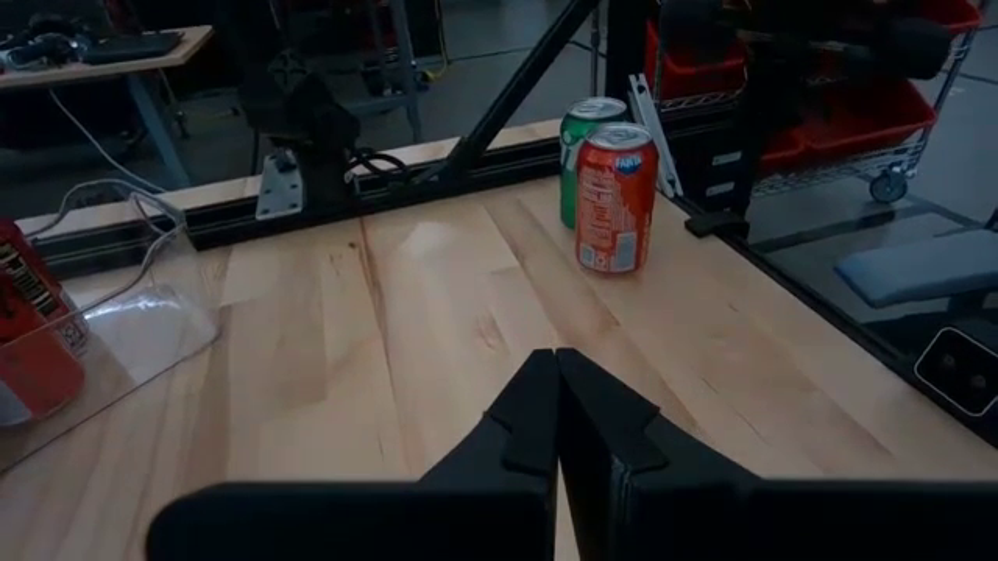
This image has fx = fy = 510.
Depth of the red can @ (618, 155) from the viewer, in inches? 15.4 in.
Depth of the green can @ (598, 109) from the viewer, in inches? 17.7 in.
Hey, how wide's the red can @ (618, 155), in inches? 2.5 in.
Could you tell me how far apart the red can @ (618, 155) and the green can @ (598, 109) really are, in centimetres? 8.1 cm.
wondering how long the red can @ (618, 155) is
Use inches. 5.0 in.
